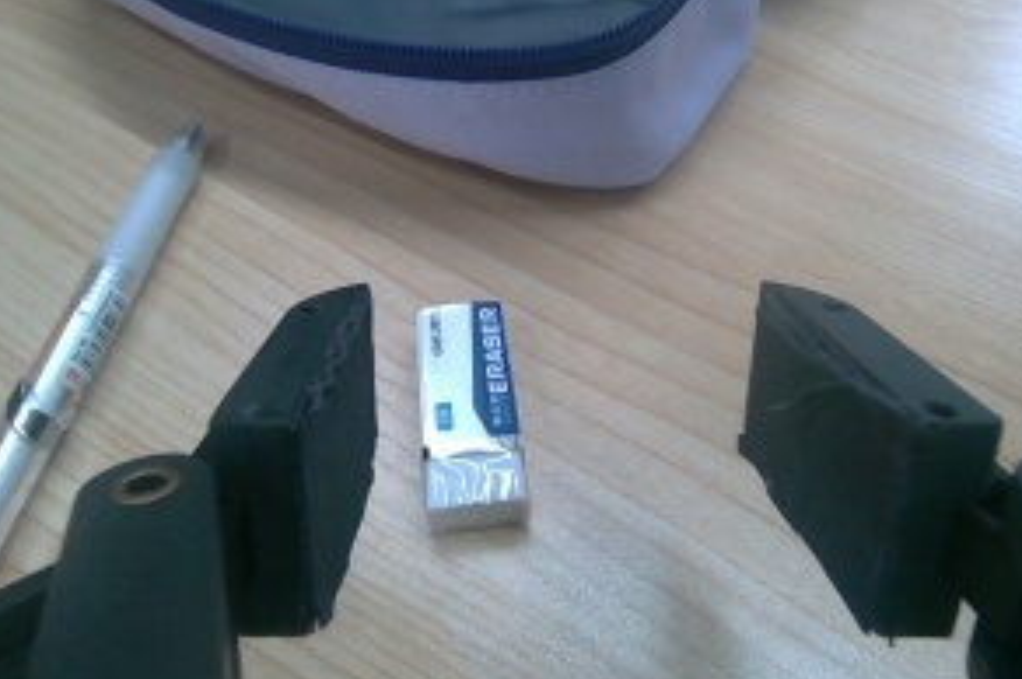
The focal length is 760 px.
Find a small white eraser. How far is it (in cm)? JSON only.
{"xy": [470, 414], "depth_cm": 13.6}
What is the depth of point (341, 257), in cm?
17.7
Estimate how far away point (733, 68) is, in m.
0.199
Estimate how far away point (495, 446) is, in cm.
13.2
